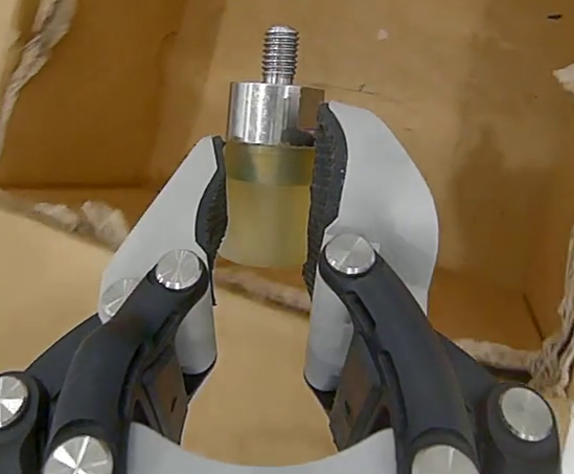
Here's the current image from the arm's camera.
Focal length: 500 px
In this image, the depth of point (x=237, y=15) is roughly 14.4 inches.
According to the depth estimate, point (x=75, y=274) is 10.1 inches from the camera.
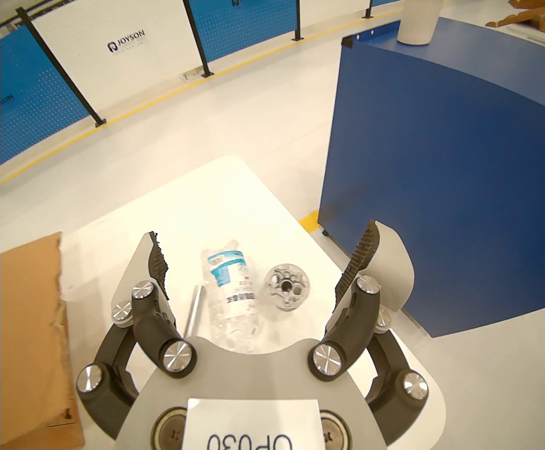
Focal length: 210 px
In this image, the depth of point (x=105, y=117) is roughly 89.8 inches.
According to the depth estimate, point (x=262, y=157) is 58.9 inches from the camera.
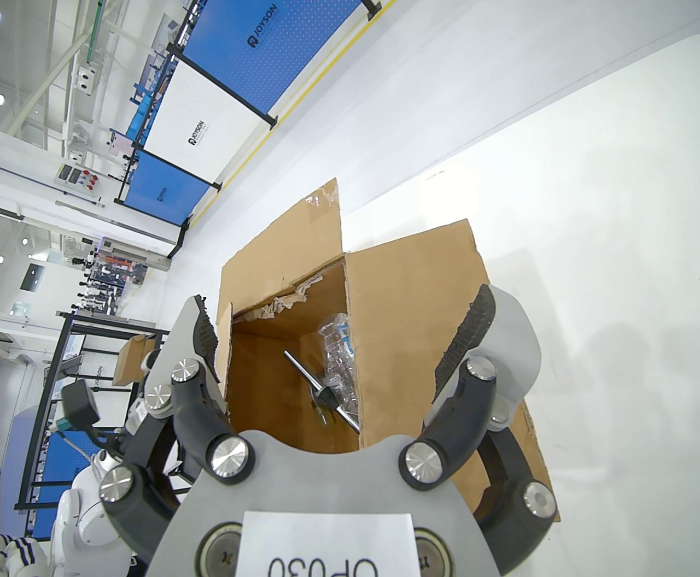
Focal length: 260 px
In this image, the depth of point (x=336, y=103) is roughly 80.7 inches.
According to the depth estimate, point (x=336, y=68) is 87.8 inches from the camera.
